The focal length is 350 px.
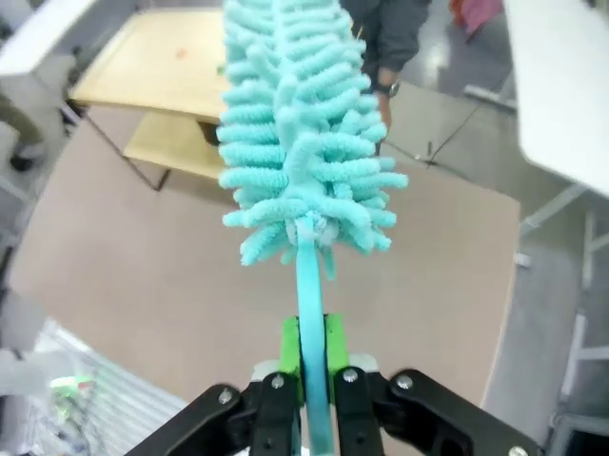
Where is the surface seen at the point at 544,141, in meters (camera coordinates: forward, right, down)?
(0.612, 0.547, -0.217)

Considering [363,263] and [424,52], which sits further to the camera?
[424,52]

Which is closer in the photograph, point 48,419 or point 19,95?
point 48,419

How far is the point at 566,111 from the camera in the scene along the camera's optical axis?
62.1cm

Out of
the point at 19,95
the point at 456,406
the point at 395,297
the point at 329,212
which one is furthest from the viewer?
the point at 19,95

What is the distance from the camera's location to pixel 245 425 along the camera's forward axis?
9.5 cm

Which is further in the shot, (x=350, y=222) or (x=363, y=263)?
(x=363, y=263)

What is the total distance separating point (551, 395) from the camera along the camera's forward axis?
1.11m

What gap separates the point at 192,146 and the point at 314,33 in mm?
479

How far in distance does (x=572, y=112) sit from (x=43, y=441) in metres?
1.70

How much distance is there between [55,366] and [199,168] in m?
0.74

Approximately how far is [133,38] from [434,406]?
0.58 metres

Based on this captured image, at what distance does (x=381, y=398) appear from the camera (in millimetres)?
97

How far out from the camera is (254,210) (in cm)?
12.5

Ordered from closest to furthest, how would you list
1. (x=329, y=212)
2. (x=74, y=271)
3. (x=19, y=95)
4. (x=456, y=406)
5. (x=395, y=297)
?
1. (x=456, y=406)
2. (x=329, y=212)
3. (x=395, y=297)
4. (x=74, y=271)
5. (x=19, y=95)

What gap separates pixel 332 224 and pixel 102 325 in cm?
79.2

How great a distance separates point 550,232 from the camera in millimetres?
1329

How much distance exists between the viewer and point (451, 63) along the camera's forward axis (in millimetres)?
1690

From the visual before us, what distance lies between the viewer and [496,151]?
147.9 centimetres

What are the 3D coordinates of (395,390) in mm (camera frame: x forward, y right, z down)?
(94, 29, 46)

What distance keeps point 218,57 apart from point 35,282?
842 mm

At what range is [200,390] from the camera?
628mm

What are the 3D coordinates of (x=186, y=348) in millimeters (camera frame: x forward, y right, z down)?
(662, -227, 224)
